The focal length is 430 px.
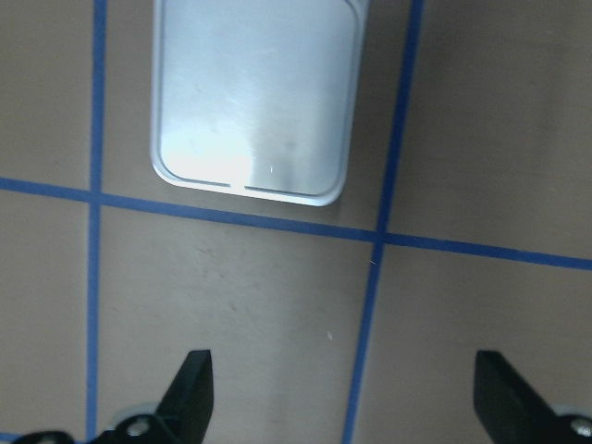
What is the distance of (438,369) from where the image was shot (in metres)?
0.413

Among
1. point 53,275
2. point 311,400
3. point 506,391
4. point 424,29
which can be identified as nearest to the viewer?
point 506,391

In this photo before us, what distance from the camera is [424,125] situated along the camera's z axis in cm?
35.9

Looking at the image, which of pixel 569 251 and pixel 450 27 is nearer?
pixel 450 27

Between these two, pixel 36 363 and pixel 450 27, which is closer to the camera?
pixel 450 27

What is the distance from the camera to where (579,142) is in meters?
0.368

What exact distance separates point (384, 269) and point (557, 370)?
20.4 cm

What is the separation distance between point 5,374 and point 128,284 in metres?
0.149

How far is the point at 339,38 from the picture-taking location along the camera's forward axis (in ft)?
1.022

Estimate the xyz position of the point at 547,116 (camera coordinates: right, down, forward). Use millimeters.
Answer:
(204, -88, 361)

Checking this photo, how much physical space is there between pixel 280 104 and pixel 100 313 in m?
0.243

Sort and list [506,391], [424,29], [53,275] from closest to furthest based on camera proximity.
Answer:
[506,391] < [424,29] < [53,275]

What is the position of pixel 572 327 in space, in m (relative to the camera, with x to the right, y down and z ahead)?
(0.255, 0.102, 0.409)

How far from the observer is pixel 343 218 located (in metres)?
0.375

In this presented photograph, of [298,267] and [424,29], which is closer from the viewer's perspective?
[424,29]

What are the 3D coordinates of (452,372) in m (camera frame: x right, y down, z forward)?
(0.143, 0.145, 0.414)

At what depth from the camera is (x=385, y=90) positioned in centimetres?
35.0

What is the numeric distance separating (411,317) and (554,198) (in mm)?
164

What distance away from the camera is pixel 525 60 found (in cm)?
35.0

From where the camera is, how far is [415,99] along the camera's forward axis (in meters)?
0.353

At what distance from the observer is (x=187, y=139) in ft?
1.077
